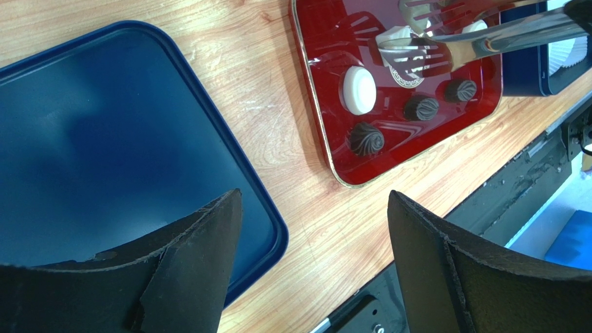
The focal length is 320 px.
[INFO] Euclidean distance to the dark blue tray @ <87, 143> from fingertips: 133 millimeters.
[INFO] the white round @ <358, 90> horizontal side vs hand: Right.
